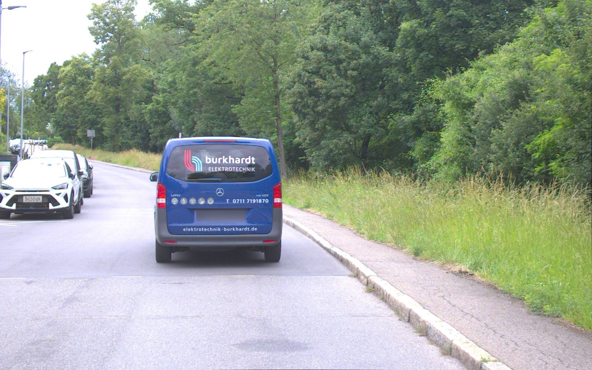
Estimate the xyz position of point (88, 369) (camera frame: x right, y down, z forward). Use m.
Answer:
(-1.52, 1.38, 7.79)

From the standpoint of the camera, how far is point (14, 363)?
798 centimetres

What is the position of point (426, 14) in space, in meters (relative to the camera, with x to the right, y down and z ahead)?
(5.09, -6.32, 40.40)

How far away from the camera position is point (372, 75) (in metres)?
40.6

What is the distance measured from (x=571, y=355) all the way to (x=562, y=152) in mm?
13045

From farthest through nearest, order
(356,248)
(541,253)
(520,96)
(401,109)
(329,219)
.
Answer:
(401,109)
(329,219)
(520,96)
(356,248)
(541,253)

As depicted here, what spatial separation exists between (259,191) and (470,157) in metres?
11.0

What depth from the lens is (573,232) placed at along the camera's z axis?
13.9 m

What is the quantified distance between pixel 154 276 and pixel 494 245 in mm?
5245

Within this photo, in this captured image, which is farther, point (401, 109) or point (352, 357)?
point (401, 109)

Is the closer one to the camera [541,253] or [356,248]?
[541,253]

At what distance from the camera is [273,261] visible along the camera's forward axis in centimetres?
1561

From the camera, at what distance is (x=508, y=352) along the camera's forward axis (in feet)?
26.5

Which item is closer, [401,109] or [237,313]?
[237,313]

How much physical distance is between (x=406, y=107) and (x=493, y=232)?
2617 centimetres

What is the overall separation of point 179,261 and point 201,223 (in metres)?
1.24

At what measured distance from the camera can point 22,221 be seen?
2412 cm

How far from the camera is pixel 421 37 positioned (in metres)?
38.0

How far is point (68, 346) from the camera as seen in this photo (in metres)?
8.72

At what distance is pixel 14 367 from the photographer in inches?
305

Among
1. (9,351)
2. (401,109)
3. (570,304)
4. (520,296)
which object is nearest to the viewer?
(9,351)

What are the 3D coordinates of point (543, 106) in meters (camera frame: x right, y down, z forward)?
(5.05, -1.50, 21.37)

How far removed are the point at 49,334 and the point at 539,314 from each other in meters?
4.82
